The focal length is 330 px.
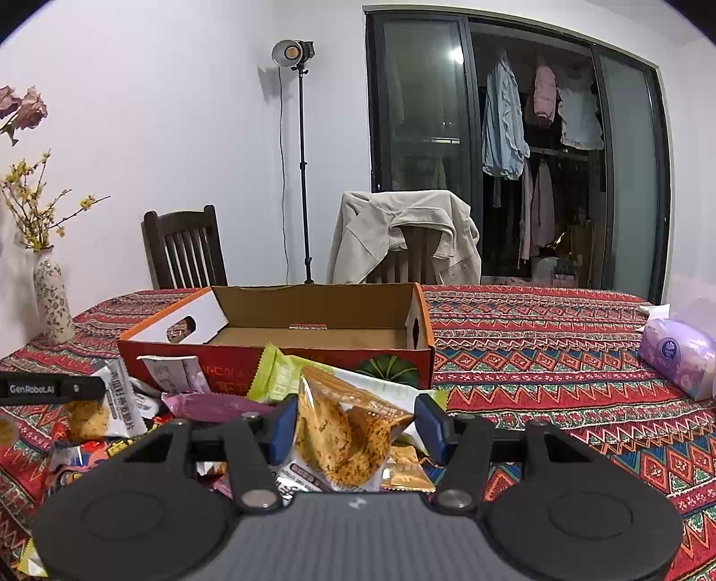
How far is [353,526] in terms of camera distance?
4.9 centimetres

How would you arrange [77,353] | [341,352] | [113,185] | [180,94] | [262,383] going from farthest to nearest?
[180,94] > [113,185] > [77,353] > [341,352] > [262,383]

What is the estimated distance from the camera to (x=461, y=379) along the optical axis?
13.69 inches

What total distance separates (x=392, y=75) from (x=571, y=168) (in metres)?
2.434

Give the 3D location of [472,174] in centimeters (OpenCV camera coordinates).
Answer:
(70.4, -92.1, 183.5)

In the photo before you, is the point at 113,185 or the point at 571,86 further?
the point at 571,86

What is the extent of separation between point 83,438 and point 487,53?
3053 mm

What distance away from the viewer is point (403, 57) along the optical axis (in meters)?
1.634

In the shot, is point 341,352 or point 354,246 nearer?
point 341,352

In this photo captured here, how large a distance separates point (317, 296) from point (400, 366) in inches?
9.95

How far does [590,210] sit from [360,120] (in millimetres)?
3008

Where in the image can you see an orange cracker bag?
(345, 440)

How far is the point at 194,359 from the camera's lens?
0.259 m

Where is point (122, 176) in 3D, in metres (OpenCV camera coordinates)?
(-0.697, -0.433, 0.730)

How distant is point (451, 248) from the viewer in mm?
1168

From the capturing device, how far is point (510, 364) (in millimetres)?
372

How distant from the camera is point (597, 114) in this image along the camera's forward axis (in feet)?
6.477

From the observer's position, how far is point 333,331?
0.491m
